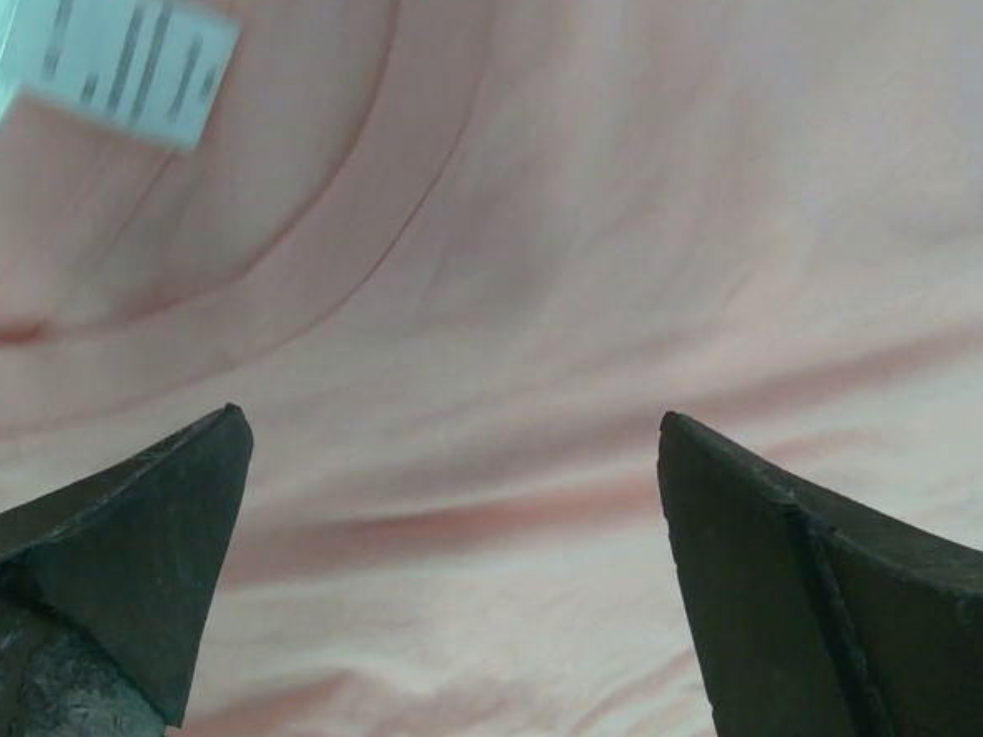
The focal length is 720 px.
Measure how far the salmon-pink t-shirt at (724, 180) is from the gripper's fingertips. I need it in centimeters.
10.2cm

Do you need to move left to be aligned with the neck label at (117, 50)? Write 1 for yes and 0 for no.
1

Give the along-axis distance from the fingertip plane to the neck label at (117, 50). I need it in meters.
0.050m

